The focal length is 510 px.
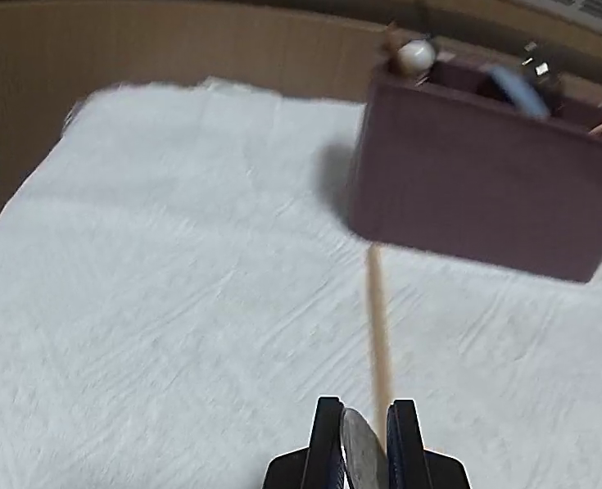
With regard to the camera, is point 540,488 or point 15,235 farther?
point 15,235

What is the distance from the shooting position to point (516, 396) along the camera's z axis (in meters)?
0.228

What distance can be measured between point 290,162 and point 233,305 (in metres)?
0.150

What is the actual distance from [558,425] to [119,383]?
21.0 cm

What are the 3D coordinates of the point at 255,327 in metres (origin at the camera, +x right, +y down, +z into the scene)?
(-0.022, 0.040, 0.244)

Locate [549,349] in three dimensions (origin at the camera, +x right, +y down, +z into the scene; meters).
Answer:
(0.141, 0.059, 0.257)

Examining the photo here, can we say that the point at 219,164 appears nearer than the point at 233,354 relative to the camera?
No

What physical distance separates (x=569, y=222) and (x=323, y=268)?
0.155 meters

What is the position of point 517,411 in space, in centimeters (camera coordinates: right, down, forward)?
(10.5, 8.2, 22.1)

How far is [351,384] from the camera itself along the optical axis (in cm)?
22.4

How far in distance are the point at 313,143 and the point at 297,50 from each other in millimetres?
94

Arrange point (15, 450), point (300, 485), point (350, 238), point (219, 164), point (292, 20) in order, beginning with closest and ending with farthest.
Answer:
point (300, 485)
point (15, 450)
point (350, 238)
point (219, 164)
point (292, 20)

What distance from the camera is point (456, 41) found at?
1.339ft

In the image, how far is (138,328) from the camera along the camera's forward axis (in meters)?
0.233

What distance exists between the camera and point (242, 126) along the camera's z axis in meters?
0.402

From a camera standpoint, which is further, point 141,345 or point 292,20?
point 292,20

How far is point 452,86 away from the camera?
12.28 inches

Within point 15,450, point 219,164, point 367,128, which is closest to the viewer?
point 15,450

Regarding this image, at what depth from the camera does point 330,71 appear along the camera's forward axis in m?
0.430

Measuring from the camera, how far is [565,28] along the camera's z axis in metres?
0.376

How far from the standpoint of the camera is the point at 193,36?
1.365ft

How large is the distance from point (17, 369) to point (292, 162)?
0.240m

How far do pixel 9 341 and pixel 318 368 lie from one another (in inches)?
6.02
